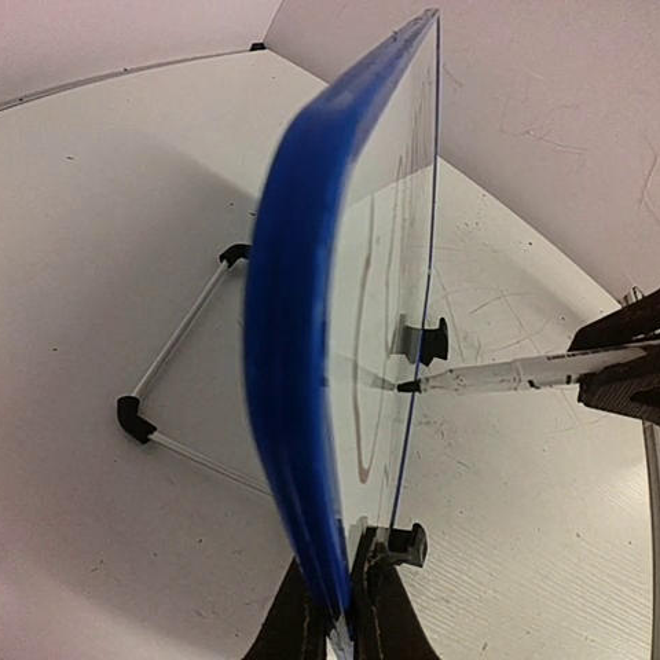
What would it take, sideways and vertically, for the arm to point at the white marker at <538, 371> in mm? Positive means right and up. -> [55, 19]
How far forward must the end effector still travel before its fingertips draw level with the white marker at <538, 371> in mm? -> 46
